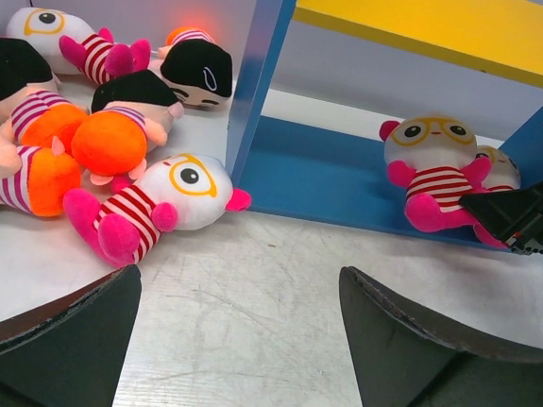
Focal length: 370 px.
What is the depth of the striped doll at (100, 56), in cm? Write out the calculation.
Physical size ≈ 12.0 cm
Edges: (69, 62), (150, 48)
Apparent size = √((150 - 69)² + (62 - 48)²) = 82 px
Distance from the camera = focal length × physical size / apparent size = 370 × 12.0 / 82 = 54.1 cm
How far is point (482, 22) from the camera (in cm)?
38.4
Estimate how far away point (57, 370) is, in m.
0.09
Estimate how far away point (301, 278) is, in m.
0.48
